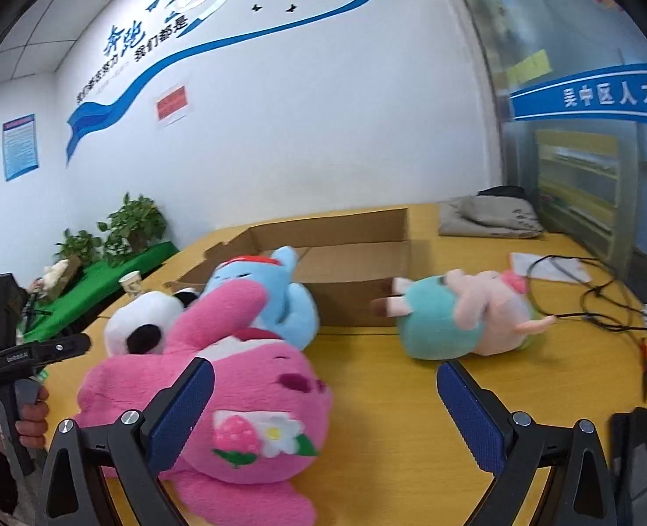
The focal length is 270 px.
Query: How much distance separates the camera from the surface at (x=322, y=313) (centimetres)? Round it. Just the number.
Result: 36
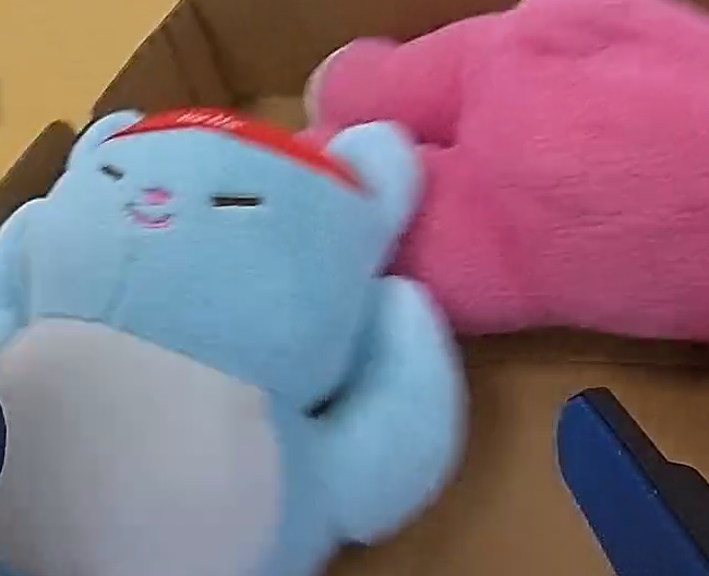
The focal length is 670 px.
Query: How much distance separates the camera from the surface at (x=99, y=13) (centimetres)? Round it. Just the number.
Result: 57
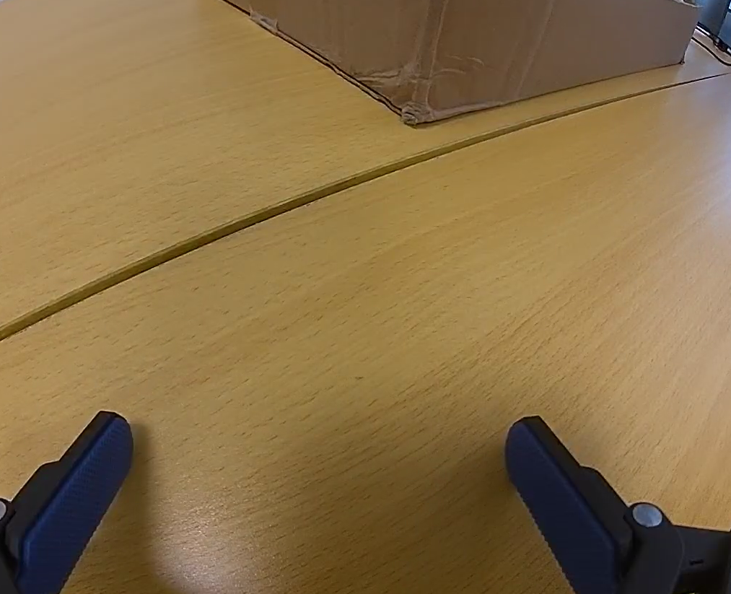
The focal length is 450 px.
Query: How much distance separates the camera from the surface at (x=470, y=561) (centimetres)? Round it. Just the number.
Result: 9
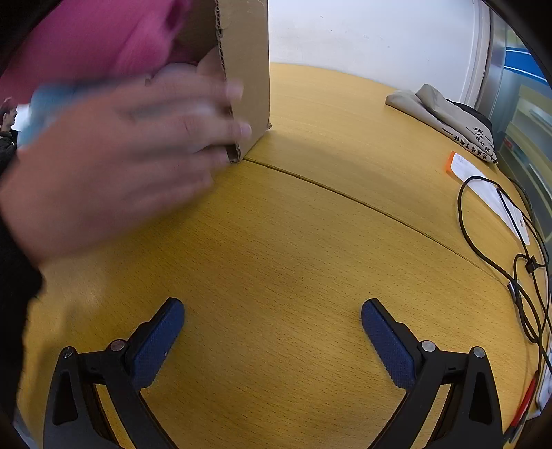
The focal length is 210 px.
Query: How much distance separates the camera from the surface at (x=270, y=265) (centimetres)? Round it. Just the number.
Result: 14
